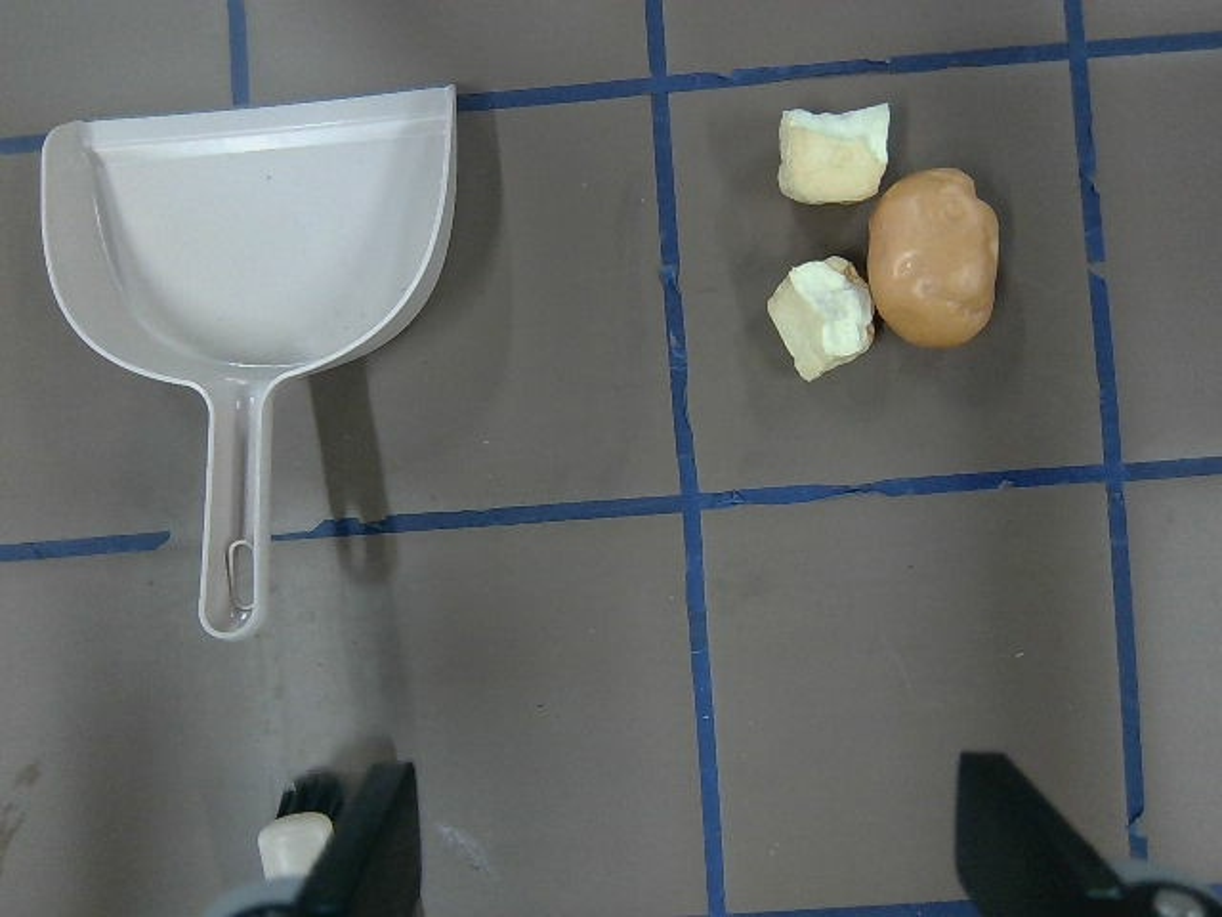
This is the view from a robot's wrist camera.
Prompt: Which way, right or left, is the correct direction to pan the camera to centre the handle?
Response: left

Prompt: With the least rotation, the arm should get the white dustpan off the edge of the image. Should the camera yaw left or right?
Response: right

Prompt: Between saying the handle is on the photo's right and saying it is on the photo's left, which is the mistake, the first or the second?
Response: the first

